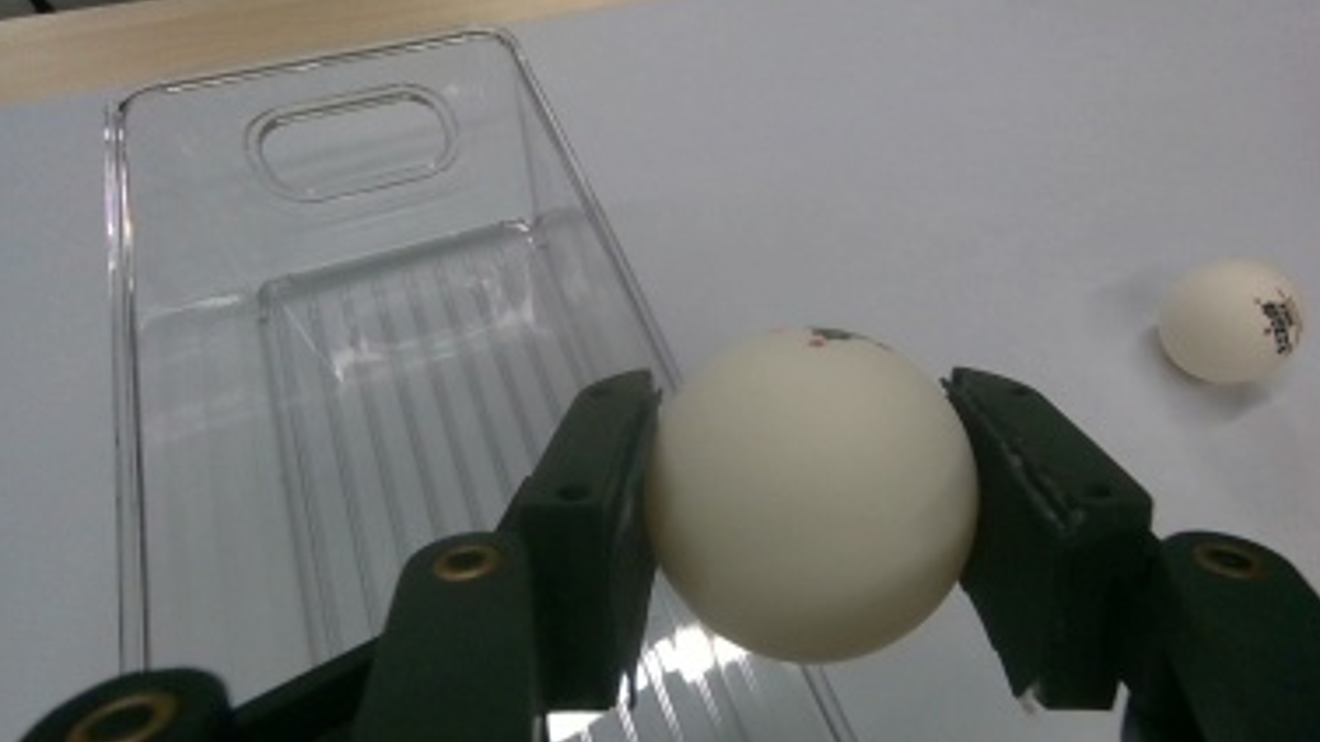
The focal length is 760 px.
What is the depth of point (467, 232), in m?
0.26
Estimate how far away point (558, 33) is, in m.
0.33
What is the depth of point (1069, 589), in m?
0.07
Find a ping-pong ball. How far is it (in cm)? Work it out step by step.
Position in the image: (1230, 323)
Endpoints: (1230, 260), (1230, 383)
Span in the image = 383 - 260 = 123 px
Physical span ≈ 3.8 cm
Distance = focal length · physical span / span in the image = 760 · 3.8 / 123 = 23.5 cm
